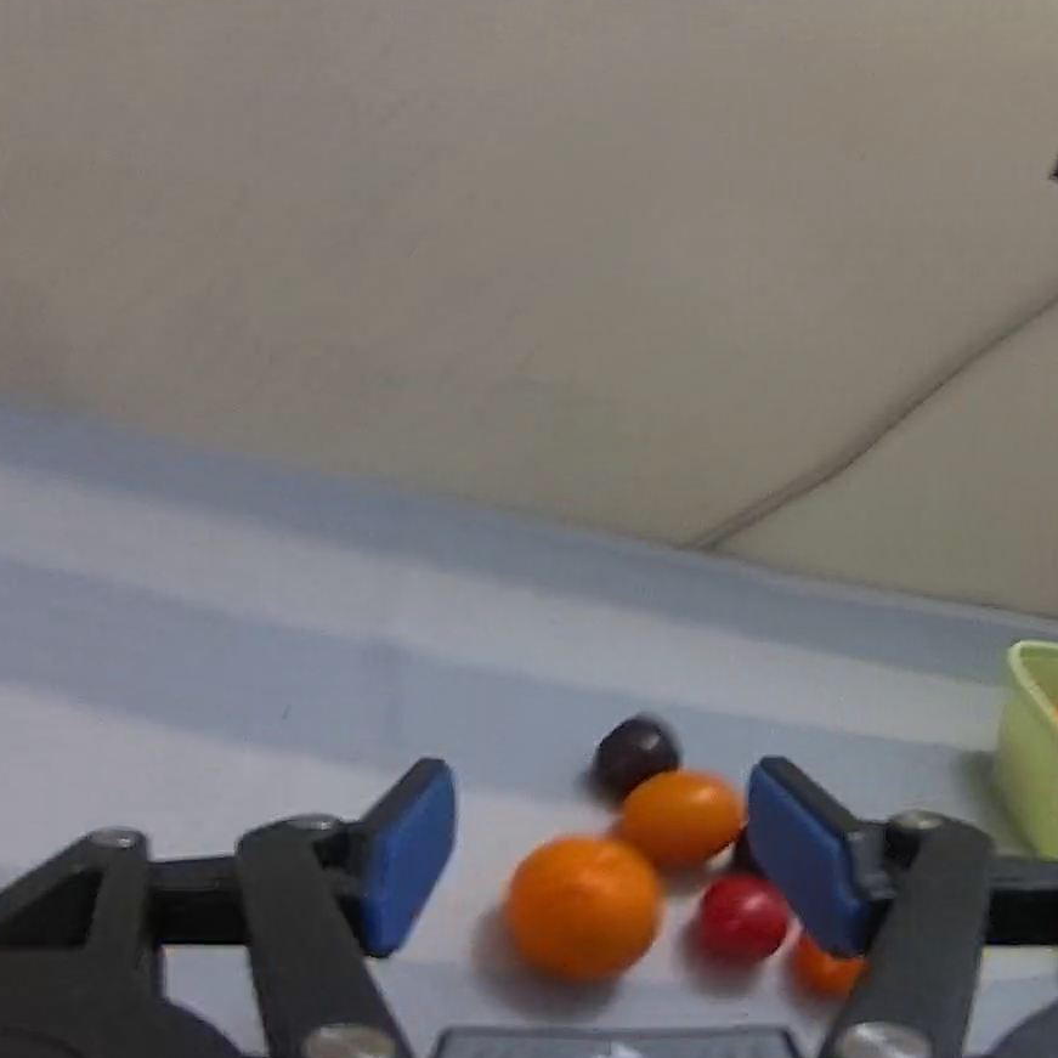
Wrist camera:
> Let me know whether the fruit near x=582, y=903 exceeds 2 cm in width. Write 1 for yes and 0 for no.
1
> I'd like to know the distance between the fruit near x=582, y=903 and the small red tomato near x=745, y=914.
about 4.9 cm
> Looking at this photo, what's the depth of the small red tomato near x=745, y=914?
about 22.1 cm
